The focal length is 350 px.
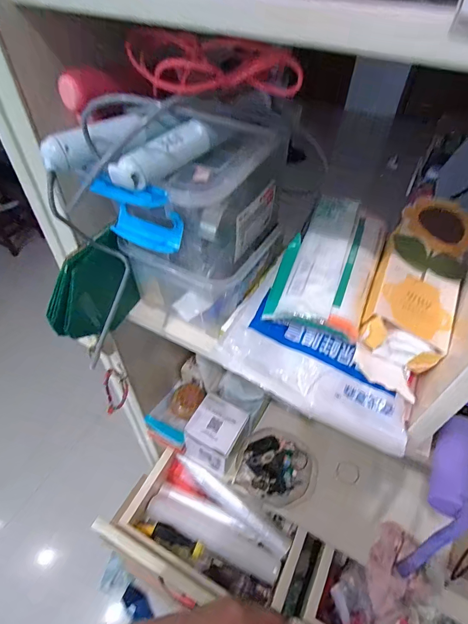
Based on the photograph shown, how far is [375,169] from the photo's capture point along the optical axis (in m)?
0.419

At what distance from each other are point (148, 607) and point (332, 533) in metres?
0.381

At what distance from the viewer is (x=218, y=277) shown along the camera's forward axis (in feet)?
1.309

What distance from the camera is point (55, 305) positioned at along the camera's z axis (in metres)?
0.376

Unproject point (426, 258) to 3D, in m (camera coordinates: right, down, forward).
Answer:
(0.207, -0.057, 0.372)

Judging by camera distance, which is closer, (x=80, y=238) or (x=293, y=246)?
(x=80, y=238)

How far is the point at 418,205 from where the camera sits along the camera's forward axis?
399mm

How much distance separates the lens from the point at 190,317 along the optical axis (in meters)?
0.446

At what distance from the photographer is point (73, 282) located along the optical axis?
38.0cm

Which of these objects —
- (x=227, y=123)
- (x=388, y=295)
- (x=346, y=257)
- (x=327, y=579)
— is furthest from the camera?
(x=327, y=579)

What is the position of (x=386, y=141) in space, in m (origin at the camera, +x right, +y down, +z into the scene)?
(0.176, -0.197, 0.401)

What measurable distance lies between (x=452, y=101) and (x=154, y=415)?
0.699 m

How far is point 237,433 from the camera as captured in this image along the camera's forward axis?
0.661 meters

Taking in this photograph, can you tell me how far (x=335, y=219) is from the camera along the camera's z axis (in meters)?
0.415

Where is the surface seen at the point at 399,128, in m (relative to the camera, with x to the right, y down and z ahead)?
(0.187, -0.207, 0.391)

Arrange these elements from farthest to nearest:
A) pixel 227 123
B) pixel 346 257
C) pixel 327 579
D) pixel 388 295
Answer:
pixel 327 579 → pixel 346 257 → pixel 388 295 → pixel 227 123

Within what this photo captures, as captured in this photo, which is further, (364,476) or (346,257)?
(364,476)

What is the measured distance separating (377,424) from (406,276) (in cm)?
15.2

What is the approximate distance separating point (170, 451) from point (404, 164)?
28.82 inches

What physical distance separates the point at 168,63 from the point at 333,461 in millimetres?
736

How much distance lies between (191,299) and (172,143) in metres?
0.191

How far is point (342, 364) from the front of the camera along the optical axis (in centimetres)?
36.3

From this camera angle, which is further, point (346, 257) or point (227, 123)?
point (346, 257)
